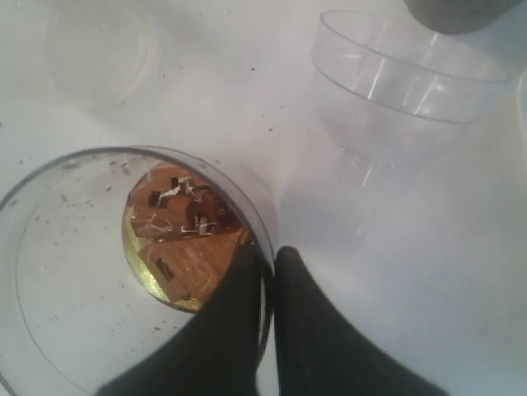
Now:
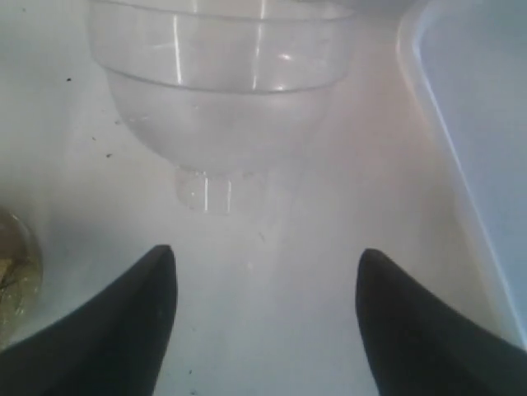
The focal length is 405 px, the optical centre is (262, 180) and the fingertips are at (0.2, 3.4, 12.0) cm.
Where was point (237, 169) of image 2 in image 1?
[384, 160]
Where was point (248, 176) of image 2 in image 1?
[386, 165]
